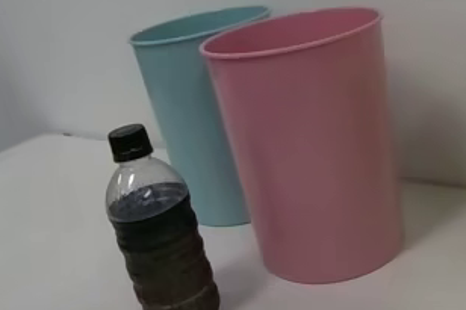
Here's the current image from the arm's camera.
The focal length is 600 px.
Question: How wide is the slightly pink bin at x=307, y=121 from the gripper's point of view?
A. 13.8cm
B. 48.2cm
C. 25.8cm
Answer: A

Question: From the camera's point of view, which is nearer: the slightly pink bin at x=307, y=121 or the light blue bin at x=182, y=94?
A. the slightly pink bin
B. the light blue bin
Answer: A

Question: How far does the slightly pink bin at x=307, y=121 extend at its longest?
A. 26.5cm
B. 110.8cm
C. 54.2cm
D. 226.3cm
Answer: A

